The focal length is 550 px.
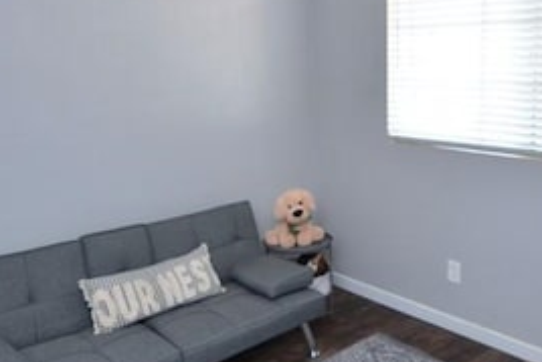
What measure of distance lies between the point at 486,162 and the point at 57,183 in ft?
7.21

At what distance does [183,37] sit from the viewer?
319 cm

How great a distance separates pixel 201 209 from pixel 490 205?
1687mm

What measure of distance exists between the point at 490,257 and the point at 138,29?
89.0 inches

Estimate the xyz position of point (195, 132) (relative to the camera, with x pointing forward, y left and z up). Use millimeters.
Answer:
(3342, 425, 296)

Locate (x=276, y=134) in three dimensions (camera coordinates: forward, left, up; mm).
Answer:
(3713, -56, 319)

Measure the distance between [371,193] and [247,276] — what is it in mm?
1031

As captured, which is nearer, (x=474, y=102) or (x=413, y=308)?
(x=474, y=102)

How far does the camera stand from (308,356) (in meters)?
3.05

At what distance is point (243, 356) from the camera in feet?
10.1

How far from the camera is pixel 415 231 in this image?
3.34 metres

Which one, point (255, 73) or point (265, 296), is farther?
point (255, 73)

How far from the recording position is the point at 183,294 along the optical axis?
2.93m

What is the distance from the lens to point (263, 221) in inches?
148

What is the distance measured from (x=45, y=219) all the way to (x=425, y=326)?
85.6 inches

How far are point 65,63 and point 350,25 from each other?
5.60 ft

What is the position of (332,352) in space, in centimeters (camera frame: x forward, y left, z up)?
(308, -36, -93)

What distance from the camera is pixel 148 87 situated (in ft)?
10.2

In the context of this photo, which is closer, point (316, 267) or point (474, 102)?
point (474, 102)

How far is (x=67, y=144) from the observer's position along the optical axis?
2893 mm

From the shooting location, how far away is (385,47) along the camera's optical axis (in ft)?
10.9
